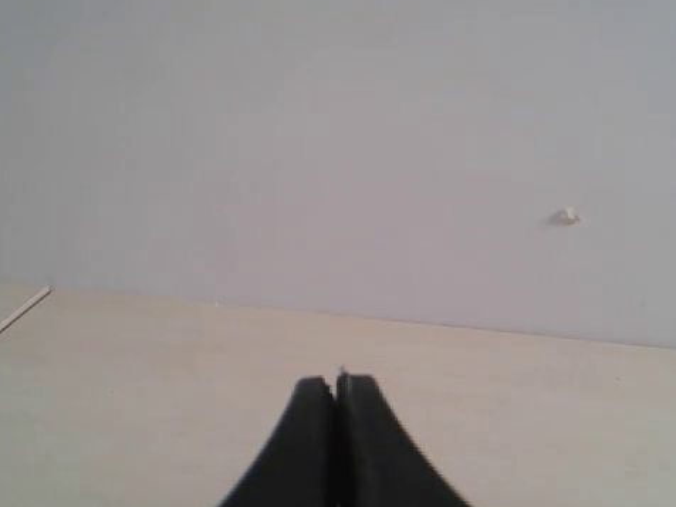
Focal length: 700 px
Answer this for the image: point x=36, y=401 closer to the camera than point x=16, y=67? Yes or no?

Yes

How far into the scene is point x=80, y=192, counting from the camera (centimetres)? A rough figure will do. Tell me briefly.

69 cm from the camera.

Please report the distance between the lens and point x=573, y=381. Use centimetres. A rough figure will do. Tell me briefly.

62 cm from the camera.

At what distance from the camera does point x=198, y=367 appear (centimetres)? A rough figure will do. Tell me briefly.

Roughly 61 cm.

